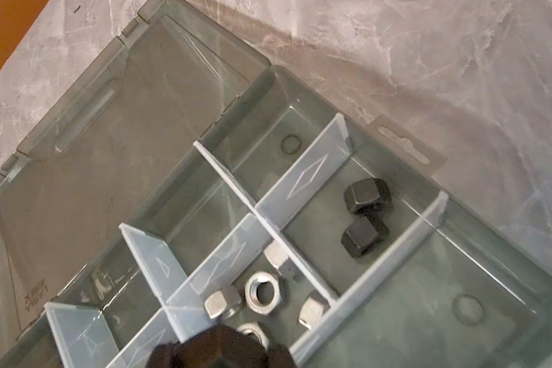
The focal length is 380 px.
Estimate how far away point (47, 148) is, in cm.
40.2
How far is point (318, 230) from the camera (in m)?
0.25
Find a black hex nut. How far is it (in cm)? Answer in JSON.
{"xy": [369, 191], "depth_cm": 22.1}
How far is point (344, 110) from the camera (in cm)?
27.5
